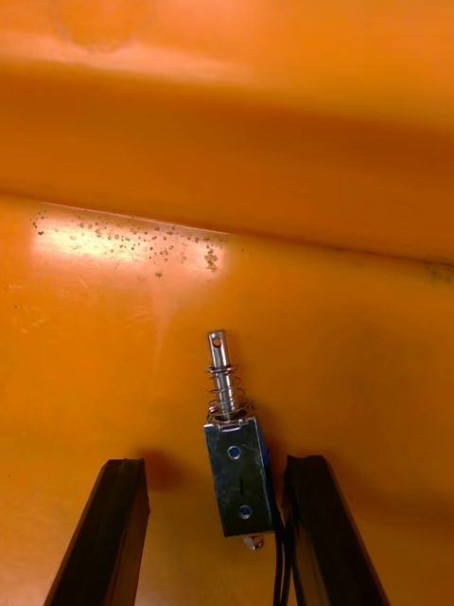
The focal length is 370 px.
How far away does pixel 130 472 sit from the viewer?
3.60 inches

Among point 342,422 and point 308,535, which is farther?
point 342,422

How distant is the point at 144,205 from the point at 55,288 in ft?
0.131

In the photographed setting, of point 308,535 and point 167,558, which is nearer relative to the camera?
point 308,535

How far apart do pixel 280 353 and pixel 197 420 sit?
1.22 inches

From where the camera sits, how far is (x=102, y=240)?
0.111m

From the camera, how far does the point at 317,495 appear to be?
0.084 meters

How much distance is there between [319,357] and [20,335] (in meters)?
0.089

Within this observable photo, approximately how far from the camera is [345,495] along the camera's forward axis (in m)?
0.104

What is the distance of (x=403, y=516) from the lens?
0.337 feet

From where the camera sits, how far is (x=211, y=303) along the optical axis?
0.355 feet

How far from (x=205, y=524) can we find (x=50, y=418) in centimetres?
5.5

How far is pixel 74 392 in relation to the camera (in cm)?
11.1

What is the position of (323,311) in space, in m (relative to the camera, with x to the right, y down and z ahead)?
(0.030, 0.005, 0.106)

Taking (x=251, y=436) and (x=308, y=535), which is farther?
(x=251, y=436)

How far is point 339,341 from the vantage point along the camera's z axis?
0.105 metres

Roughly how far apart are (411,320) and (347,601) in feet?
0.226

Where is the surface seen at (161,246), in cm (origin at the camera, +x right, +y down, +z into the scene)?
(-1.7, -1.4, 11.0)

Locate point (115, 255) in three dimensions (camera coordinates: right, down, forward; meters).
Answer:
(-0.030, -0.011, 0.111)

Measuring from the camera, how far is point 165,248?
0.109 m
